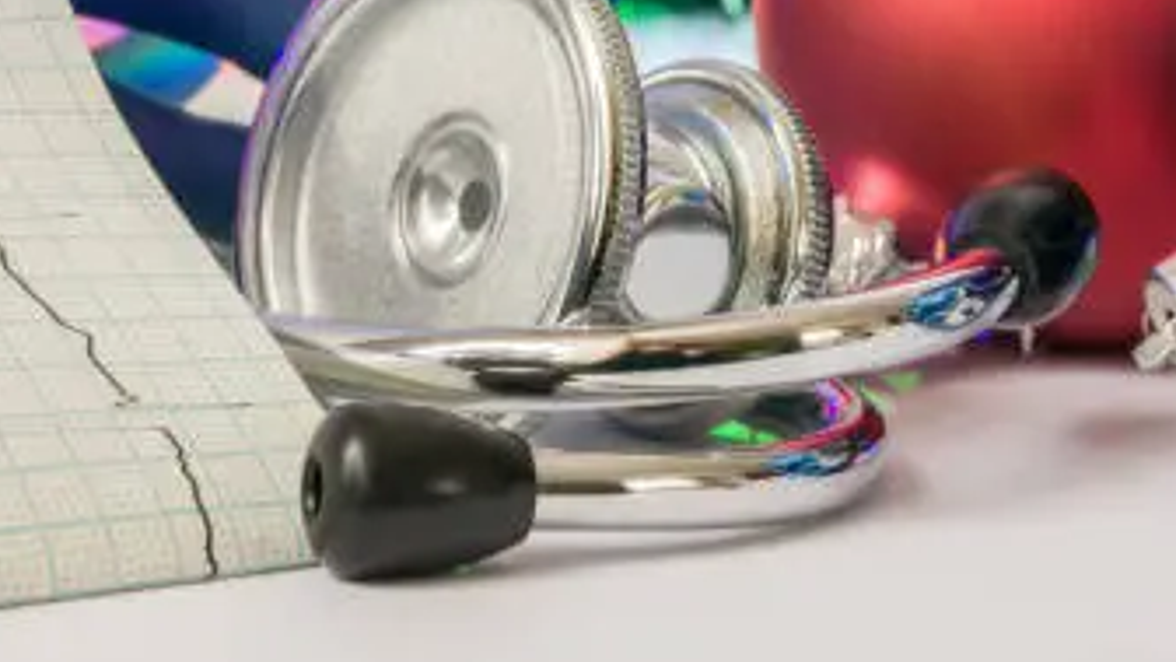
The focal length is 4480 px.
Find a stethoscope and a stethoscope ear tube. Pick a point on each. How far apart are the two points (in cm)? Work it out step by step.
Stethoscope: at (526, 225), depth ~ 48.9 cm
Stethoscope ear tube: at (652, 369), depth ~ 45.6 cm
Gap across the image ~ 1.9 cm
Depth gap = 48.9 - 45.6 = 3.3 cm
Straight-line distance = sqrt(gap across the image**2 + depth gap**2) = sqrt(1.9**2 + 3.3**2) = 3.8 cm
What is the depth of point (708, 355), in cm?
45.9
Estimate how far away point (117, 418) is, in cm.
45.2
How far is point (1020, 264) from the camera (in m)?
0.493
